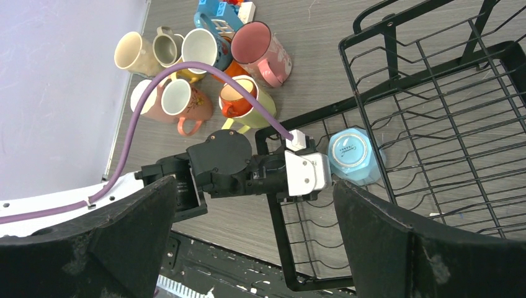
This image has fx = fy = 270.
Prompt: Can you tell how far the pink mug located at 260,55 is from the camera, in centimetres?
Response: 48.0 centimetres

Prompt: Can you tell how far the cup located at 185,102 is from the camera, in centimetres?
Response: 57.5 centimetres

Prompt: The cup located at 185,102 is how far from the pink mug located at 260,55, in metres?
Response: 0.198 metres

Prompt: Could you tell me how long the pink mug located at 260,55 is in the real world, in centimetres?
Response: 13.1 centimetres

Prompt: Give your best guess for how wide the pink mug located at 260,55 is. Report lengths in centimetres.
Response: 7.9 centimetres

